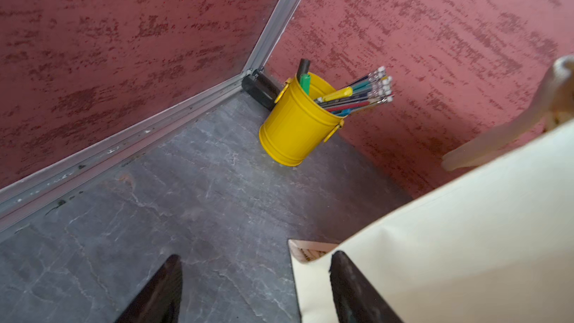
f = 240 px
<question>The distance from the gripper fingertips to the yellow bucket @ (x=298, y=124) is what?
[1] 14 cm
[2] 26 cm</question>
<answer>[2] 26 cm</answer>
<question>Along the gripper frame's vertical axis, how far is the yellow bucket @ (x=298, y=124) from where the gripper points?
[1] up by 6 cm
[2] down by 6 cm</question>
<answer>[2] down by 6 cm</answer>
